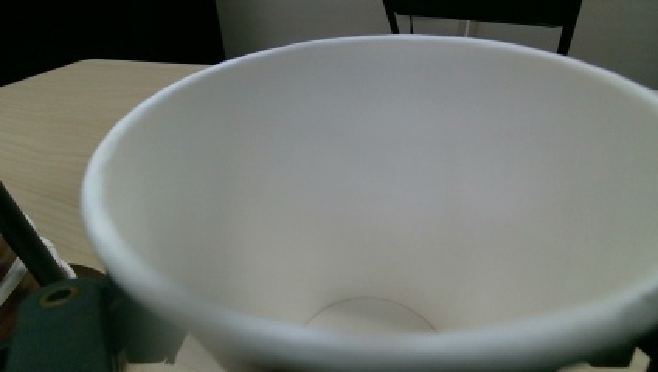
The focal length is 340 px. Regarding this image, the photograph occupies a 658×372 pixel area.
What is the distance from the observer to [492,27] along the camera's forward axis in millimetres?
1170

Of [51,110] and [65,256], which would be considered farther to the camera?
[51,110]

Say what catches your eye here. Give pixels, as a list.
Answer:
- cup (388, 192)

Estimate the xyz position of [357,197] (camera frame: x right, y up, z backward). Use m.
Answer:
(0.013, -0.005, -0.148)

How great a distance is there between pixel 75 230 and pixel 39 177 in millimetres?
91

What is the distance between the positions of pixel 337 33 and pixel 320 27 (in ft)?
0.265

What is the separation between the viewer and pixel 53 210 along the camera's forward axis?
22.6cm

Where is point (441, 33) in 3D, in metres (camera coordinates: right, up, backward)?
(0.420, 0.567, -1.235)

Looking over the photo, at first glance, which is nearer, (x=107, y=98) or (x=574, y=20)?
(x=107, y=98)

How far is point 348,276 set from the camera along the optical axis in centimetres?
16.3

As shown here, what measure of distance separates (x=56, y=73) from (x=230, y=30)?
125.7cm

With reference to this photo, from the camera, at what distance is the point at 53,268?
0.091m

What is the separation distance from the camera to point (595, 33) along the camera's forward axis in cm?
108.0

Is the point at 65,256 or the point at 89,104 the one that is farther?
the point at 89,104

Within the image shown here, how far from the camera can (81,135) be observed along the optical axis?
31.2 cm

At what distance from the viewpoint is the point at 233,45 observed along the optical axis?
1.633 meters

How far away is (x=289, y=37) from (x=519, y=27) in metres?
0.911

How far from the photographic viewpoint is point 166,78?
16.97 inches
